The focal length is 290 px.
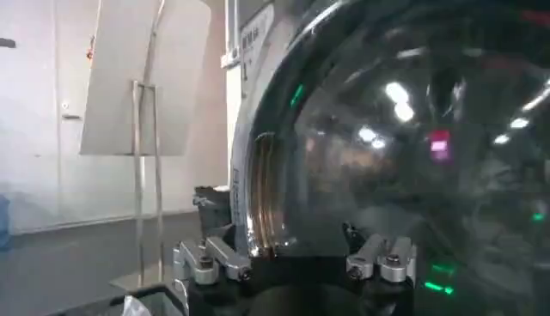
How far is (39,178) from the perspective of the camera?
2623 mm

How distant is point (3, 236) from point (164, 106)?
1854mm

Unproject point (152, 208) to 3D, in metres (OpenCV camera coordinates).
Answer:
(-1.382, 0.487, 3.110)

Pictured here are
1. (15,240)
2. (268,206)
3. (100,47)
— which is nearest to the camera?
(268,206)

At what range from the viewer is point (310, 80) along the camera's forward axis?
38.6cm

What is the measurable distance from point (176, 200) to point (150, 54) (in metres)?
2.211

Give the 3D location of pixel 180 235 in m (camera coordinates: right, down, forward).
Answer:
(-0.862, 0.629, 2.484)

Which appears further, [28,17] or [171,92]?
[28,17]

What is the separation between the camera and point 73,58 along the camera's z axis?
277.1 centimetres

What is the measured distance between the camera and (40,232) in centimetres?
263.4

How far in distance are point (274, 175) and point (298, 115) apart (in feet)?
0.318

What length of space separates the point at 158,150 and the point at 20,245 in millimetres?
1782

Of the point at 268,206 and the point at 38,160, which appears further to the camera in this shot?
the point at 38,160

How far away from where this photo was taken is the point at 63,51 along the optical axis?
271.0 cm

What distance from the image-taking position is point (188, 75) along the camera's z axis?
160.0 centimetres

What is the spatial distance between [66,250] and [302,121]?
2398 mm

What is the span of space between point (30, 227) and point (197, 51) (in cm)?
239.2

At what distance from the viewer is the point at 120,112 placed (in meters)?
1.338

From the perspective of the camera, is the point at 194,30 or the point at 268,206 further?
the point at 194,30

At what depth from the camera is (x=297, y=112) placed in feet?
1.357

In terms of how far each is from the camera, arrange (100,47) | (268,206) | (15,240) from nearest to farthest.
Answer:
(268,206) < (100,47) < (15,240)

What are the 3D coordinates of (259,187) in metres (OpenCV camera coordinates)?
(-0.028, 0.036, 0.428)

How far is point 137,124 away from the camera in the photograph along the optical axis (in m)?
1.388
